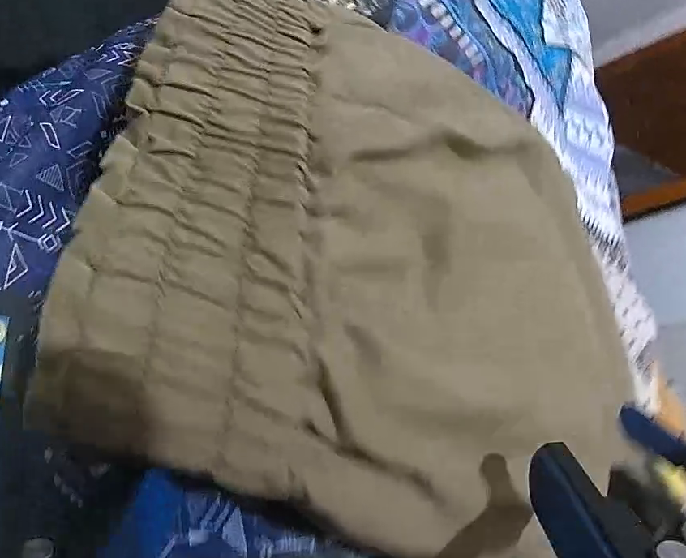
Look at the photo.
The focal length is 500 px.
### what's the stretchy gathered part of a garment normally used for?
it keeps the garment snugly in place while it's being worn.

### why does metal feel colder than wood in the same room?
metal carries heat away from your skin faster than wood does.

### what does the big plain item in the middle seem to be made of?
woven fabric

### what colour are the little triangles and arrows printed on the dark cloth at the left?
white or pale grey

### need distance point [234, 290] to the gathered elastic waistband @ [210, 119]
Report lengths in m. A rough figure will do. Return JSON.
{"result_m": 0.05}

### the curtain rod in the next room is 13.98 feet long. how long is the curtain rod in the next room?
the curtain rod is 13.98 feet long.

